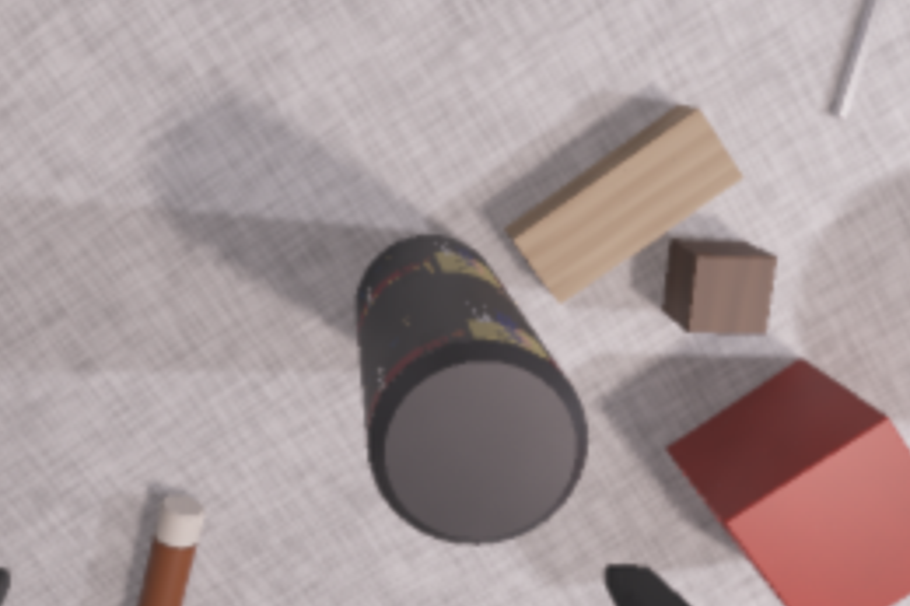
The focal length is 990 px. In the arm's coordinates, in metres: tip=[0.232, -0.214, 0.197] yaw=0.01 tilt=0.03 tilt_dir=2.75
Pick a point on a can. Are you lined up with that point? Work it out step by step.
Can: at (460, 397)
Going straight down, the gripper lands at: (323, 230)
Error right in the image ≈ 0.033 m
Error up in the image ≈ -0.013 m
Image right, in the arm's axes = (cos(yaw), sin(yaw)) = (cos(0.01), sin(0.01)) = (1.000, 0.010)
Image up, in the arm's axes = (-sin(yaw), cos(yaw)) = (-0.010, 1.000)
Move = error right × image right + error up × image up = 0.033 × (1.000, 0.010) + (-0.013) × (-0.010, 1.000) = (0.033, -0.013) m
New position = tip + move = (0.232, -0.214) + (0.033, -0.013) = (0.265, -0.227) m
Distance to move = √(0.033² + (-0.013)²) = 0.035 m
Lined up (within 0.02 m)? 0.035 ≥ 0.02, so no
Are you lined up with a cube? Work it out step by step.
Cube: at (719, 285)
Going straight down, the gripper lands at: (323, 230)
Error right in the image ≈ 0.133 m
Error up in the image ≈ -0.012 m
Image right, in the arm's axes = (cos(yaw), sin(yaw)) = (cos(0.01), sin(0.01)) = (1.000, 0.010)
Image up, in the arm's axes = (-sin(yaw), cos(yaw)) = (-0.010, 1.000)
Move = error right × image right + error up × image up = 0.133 × (1.000, 0.010) + (-0.012) × (-0.010, 1.000) = (0.133, -0.011) m
New position = tip + move = (0.232, -0.214) + (0.133, -0.011) = (0.365, -0.225) m
Distance to move = √(0.133² + (-0.011)²) = 0.133 m
Lined up (within 0.02 m)? 0.133 ≥ 0.02, so no
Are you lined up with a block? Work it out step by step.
Block: at (624, 201)
Going straight down, the gripper lands at: (323, 230)
Error right in the image ≈ 0.101 m
Error up in the image ≈ 0.014 m
Image right, in the arm's axes = (cos(yaw), sin(yaw)) = (cos(0.01), sin(0.01)) = (1.000, 0.010)
Image up, in the arm's axes = (-sin(yaw), cos(yaw)) = (-0.010, 1.000)
Move = error right × image right + error up × image up = 0.101 × (1.000, 0.010) + 0.014 × (-0.010, 1.000) = (0.101, 0.015) m
New position = tip + move = (0.232, -0.214) + (0.101, 0.015) = (0.333, -0.199) m
Distance to move = √(0.101² + 0.015²) = 0.102 m
Lined up (within 0.02 m)? 0.102 ≥ 0.02, so no
